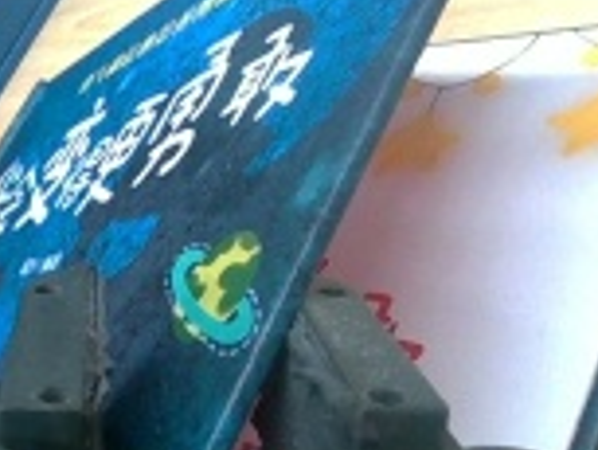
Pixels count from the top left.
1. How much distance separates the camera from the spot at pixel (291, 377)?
8.6 centimetres
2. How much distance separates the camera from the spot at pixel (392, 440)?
7.3 centimetres
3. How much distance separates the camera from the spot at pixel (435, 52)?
21.8 centimetres
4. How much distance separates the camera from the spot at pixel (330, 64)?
12.5 centimetres
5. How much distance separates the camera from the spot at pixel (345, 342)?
8.5 centimetres
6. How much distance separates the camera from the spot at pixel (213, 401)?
8.7 centimetres
